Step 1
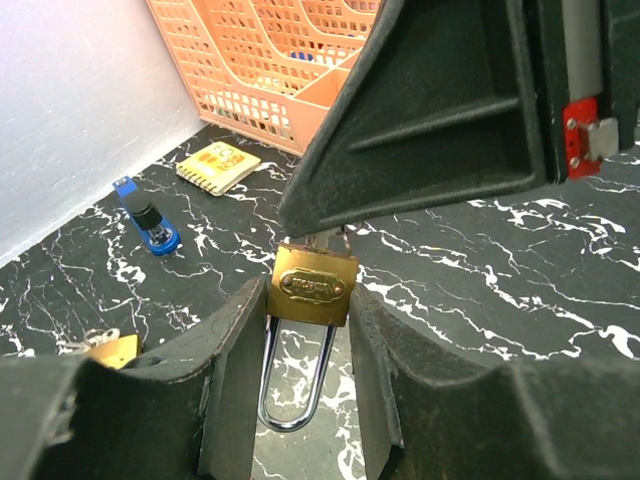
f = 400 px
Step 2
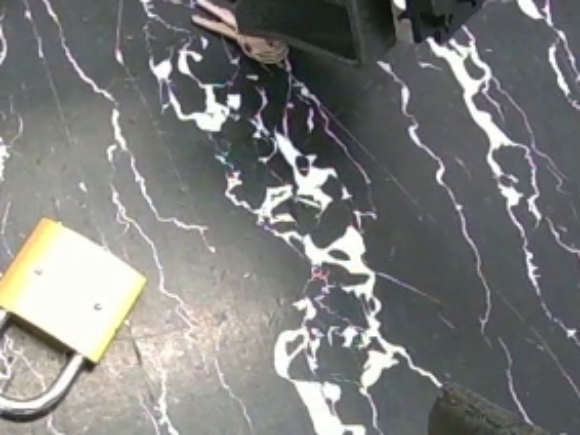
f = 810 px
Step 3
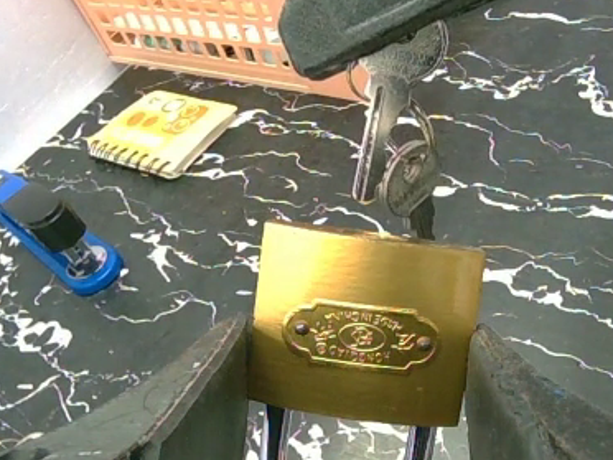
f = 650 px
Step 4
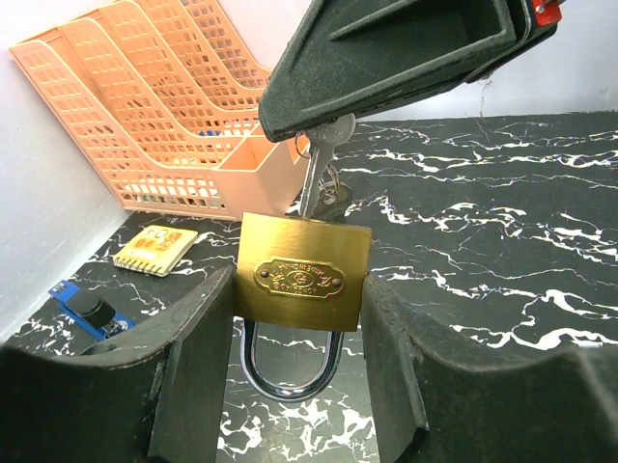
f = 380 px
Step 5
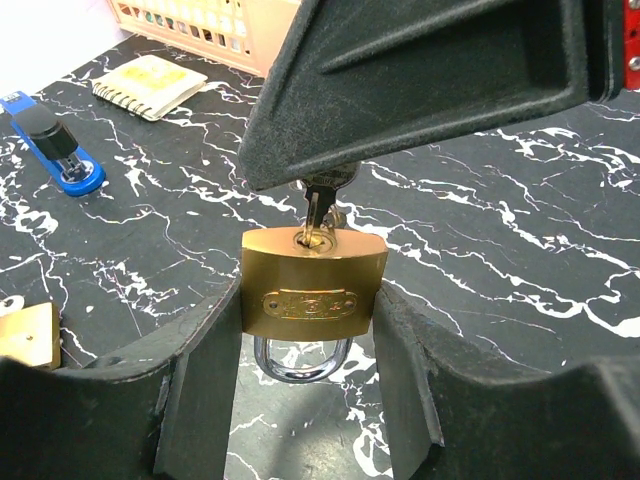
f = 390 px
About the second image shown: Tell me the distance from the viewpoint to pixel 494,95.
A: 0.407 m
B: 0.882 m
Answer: A
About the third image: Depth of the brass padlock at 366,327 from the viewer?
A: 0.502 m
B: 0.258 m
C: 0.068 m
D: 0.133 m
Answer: D
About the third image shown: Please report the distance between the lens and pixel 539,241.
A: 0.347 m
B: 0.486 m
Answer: A
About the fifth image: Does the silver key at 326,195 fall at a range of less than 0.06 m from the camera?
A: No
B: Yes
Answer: A
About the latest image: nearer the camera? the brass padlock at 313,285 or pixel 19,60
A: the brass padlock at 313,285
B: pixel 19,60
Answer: A
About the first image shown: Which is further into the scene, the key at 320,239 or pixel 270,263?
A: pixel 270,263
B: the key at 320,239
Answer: A
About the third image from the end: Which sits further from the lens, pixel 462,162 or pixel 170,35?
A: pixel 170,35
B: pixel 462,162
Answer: A
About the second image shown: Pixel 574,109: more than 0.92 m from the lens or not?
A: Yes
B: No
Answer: B
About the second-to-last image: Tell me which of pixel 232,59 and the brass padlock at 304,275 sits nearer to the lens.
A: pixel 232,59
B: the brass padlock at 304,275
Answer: B
